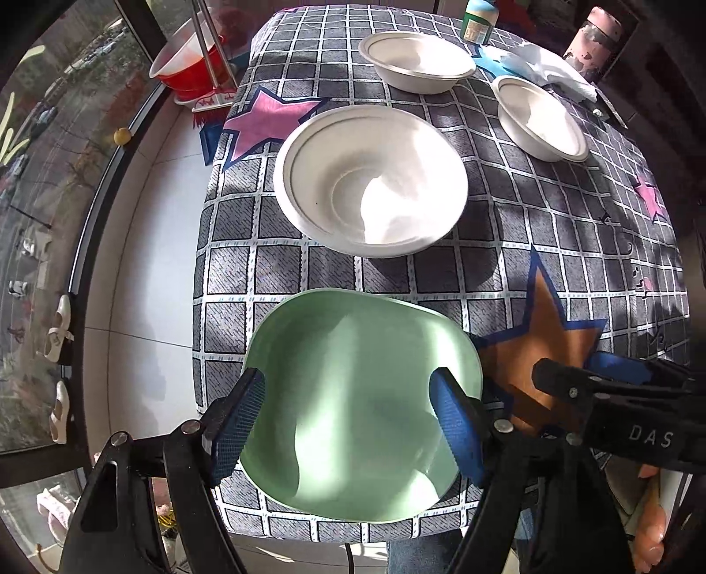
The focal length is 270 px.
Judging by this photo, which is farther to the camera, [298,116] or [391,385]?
[298,116]

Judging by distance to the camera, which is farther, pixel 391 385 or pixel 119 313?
pixel 119 313

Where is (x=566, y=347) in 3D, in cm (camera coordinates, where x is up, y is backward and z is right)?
(-4.4, -19.3, 20.8)

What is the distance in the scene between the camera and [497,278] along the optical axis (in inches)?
8.09

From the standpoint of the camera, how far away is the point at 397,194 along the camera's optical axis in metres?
0.220

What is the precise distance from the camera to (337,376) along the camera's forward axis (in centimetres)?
18.1

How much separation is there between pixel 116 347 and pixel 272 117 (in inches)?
41.88

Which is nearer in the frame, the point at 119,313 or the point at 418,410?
the point at 418,410

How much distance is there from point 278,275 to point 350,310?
0.066m

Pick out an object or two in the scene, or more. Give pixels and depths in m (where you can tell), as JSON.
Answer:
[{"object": "red basin", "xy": [190, 61]}, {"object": "pink star", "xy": [269, 118], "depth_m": 0.231}, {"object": "green square plate", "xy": [362, 397], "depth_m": 0.179}, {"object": "checked tablecloth", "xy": [573, 230], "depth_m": 0.215}, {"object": "large white bowl", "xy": [370, 181], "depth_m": 0.222}, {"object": "bottle", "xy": [478, 19]}]

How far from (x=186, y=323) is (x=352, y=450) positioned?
824mm

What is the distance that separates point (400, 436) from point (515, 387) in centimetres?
10.7

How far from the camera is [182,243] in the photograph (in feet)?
2.796

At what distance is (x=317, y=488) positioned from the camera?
160mm

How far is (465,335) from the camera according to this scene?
158mm

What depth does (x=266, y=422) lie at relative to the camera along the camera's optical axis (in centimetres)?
17.1

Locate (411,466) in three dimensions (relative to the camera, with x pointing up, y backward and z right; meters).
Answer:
(-0.119, -0.166, 0.047)

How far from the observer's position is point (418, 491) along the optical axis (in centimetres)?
15.3
